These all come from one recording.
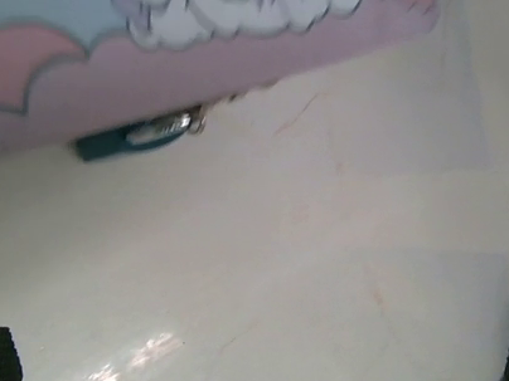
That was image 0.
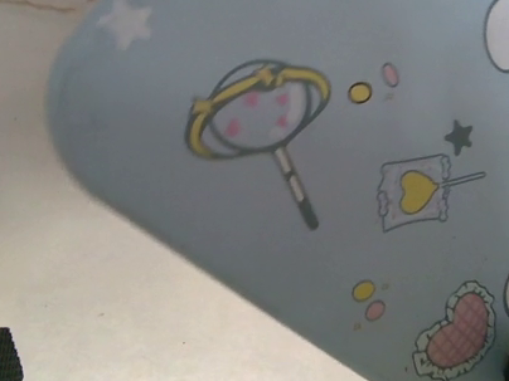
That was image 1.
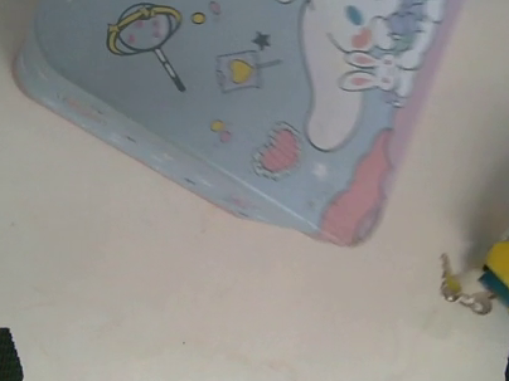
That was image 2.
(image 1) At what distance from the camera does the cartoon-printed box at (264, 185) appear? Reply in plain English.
Roughly 9 cm.

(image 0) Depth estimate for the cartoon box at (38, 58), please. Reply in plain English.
Close to 7 cm.

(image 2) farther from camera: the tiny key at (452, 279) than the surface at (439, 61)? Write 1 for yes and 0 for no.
1

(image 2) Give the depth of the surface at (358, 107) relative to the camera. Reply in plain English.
About 17 cm from the camera.

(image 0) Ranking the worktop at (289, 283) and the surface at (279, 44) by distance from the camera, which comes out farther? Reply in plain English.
The worktop at (289, 283), by depth.

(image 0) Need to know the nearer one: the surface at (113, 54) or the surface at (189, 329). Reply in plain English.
the surface at (113, 54)

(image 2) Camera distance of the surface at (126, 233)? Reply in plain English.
Its depth is about 21 cm.

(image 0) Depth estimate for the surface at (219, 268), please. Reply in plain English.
Somewhere near 19 cm.

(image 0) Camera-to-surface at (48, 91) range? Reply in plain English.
That's 7 cm.

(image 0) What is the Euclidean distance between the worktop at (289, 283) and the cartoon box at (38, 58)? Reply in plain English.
Best guess: 16 cm.

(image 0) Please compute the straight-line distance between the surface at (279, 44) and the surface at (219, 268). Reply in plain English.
That's roughly 10 cm.

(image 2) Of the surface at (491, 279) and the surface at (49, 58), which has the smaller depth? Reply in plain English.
The surface at (49, 58), it seems.

